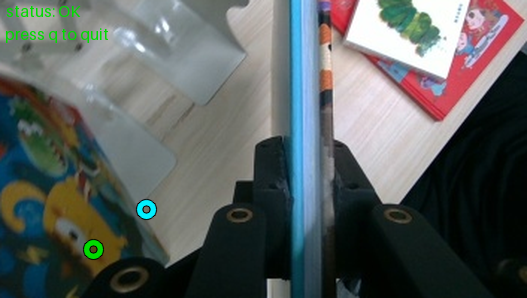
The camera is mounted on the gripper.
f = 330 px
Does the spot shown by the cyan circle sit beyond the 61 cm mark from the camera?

nope

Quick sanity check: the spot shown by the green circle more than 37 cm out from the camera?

nope

